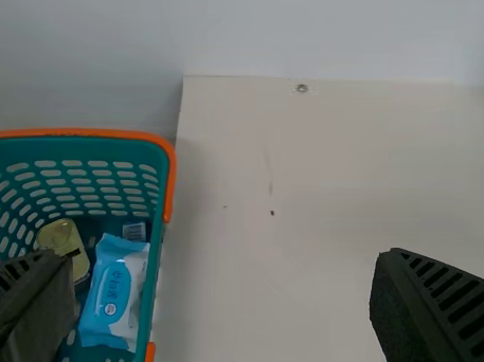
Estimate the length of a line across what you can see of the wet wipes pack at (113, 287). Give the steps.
Real size: about 14.1 cm
Opposite edges: (106, 344), (120, 238)
Size in the image = sqrt((120 - 106)^2 + (344 - 238)^2) = 107 px
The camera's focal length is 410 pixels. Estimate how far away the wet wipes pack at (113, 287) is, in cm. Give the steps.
Depth = focal length * real size / size in the image = 410 * 14.1 / 107 = 54.0 cm
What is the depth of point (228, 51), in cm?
55.8
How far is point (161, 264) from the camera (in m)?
0.465
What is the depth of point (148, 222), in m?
0.628
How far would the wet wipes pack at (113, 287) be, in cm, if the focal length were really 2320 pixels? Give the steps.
Depth = focal length * real size / size in the image = 2320 * 14.1 / 107 = 305.7 cm
